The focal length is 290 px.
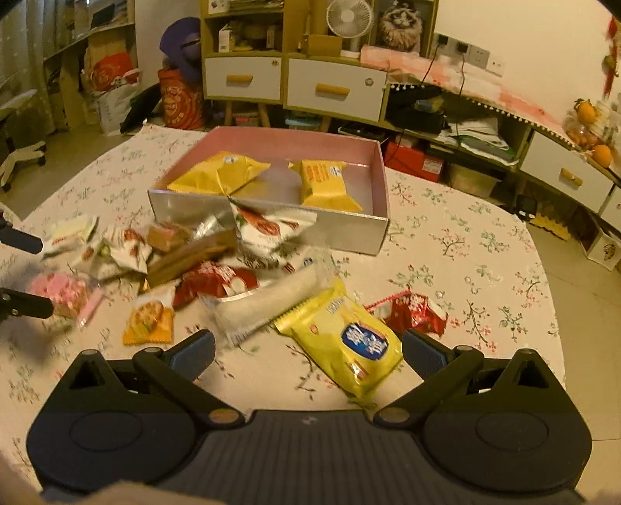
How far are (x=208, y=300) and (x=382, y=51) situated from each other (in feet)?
3.557

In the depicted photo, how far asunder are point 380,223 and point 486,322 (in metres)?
0.146

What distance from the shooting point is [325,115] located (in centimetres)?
103.7

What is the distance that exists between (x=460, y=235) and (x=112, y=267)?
1.301ft

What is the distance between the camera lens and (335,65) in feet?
2.800

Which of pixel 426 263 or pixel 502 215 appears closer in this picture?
pixel 426 263

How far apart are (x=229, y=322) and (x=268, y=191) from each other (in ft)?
0.702

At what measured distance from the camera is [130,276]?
0.254m

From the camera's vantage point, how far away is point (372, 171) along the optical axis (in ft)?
1.296

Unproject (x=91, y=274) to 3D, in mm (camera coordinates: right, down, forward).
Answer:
(-203, 9, 216)

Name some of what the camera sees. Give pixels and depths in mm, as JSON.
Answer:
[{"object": "pink box", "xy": [382, 187], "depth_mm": 311}, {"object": "red packet", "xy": [411, 311], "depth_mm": 207}, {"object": "blue label", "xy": [346, 342], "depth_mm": 196}, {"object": "flowered tablecloth", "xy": [466, 241], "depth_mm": 325}]

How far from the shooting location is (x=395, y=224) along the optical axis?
33.4 centimetres

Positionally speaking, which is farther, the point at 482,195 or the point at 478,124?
the point at 482,195

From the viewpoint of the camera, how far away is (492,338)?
0.230 meters

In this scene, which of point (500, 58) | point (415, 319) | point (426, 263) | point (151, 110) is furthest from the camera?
point (151, 110)

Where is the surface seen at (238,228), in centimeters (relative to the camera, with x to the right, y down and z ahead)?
(-5.7, -2.9, 23.1)

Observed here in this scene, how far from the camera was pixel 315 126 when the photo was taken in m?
1.092

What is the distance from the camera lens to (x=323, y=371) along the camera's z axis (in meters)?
0.205
